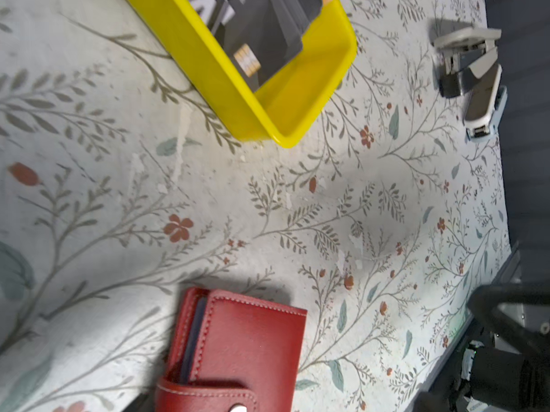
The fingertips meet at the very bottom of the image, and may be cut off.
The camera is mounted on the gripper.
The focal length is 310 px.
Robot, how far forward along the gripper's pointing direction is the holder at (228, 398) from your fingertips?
3.4cm.
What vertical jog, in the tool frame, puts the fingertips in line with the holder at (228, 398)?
Down: 4.1cm.
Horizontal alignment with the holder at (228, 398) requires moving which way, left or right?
Left.
